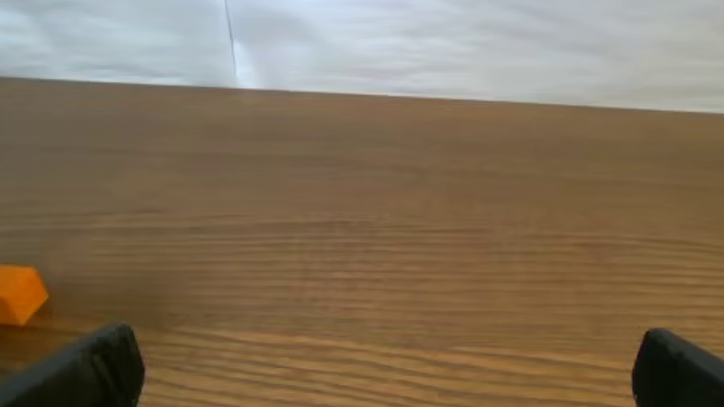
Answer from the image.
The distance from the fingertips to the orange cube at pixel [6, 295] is thirty-two centimetres.
